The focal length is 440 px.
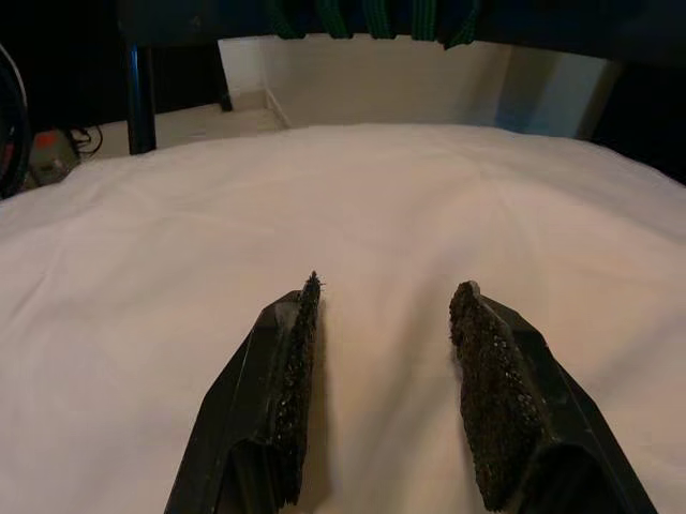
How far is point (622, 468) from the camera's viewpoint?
0.207 feet

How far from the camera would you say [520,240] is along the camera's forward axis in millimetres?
130

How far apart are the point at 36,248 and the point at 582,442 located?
17.7cm

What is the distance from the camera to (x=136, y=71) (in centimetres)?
35.4

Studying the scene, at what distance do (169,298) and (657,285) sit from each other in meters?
0.135

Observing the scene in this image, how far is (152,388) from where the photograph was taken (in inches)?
4.17

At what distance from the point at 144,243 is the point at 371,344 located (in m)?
0.090

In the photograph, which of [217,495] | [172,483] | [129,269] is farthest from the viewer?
[129,269]

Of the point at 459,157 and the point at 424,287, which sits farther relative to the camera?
the point at 459,157

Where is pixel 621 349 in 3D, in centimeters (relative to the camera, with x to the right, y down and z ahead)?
(6.8, 2.4, 10.4)

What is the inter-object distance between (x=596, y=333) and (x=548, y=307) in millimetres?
13

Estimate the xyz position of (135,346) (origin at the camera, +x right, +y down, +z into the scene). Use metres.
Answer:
(-0.056, 0.026, 0.114)

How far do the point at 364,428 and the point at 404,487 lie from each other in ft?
0.049

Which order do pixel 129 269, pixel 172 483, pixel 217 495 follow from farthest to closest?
pixel 129 269, pixel 172 483, pixel 217 495

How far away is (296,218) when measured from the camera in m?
0.150

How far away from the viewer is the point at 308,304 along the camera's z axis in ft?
0.314

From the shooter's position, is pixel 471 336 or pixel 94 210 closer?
pixel 471 336

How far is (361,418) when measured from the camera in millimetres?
100

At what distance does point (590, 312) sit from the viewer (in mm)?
114

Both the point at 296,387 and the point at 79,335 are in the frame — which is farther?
the point at 79,335

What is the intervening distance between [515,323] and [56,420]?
110mm

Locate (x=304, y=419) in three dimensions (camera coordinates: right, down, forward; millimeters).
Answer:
(-8, 33, 85)

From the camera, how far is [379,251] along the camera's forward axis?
13.2 cm
